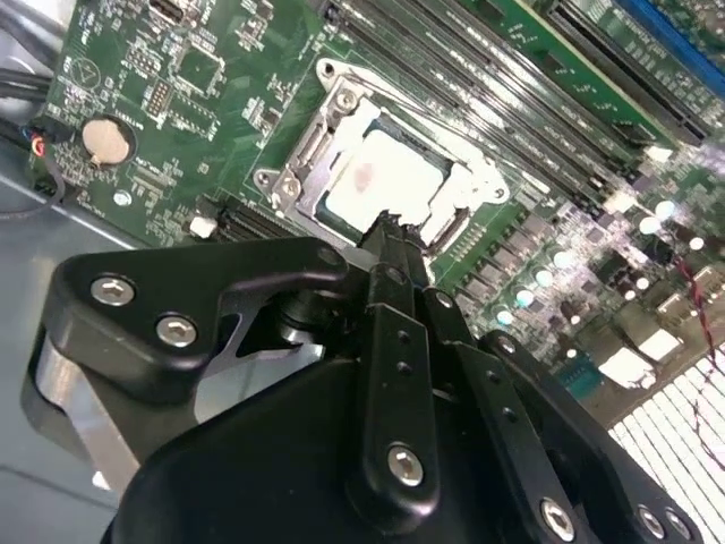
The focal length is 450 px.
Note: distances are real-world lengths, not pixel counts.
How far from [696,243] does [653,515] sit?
0.172m

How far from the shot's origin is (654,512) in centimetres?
7.9

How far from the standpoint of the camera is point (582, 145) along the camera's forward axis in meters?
0.194

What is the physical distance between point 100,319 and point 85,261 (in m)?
0.013

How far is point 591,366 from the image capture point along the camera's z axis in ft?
0.809

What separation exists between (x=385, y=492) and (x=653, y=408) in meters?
0.212

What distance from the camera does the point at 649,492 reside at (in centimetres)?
8.4

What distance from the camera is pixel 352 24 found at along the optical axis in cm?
17.5

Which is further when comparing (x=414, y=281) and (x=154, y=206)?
(x=154, y=206)

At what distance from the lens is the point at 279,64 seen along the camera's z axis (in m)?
0.184

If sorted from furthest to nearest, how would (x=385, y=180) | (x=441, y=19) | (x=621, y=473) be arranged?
(x=385, y=180), (x=441, y=19), (x=621, y=473)

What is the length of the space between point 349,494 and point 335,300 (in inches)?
2.12

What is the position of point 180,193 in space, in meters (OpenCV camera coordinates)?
(-0.085, -0.036, 0.212)

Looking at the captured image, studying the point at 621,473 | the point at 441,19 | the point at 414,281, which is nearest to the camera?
the point at 621,473

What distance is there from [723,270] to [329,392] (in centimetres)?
22.4

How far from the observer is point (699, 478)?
0.600 ft

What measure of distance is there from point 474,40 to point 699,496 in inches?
8.05

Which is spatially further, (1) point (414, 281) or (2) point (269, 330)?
(1) point (414, 281)

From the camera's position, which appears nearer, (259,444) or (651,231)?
(259,444)

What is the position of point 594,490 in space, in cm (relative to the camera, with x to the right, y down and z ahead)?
(4.5, 4.3, 8.6)

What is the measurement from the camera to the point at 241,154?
203mm

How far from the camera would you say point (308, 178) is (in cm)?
20.0

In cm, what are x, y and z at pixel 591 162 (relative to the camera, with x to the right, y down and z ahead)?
(10.3, -4.8, 19.8)
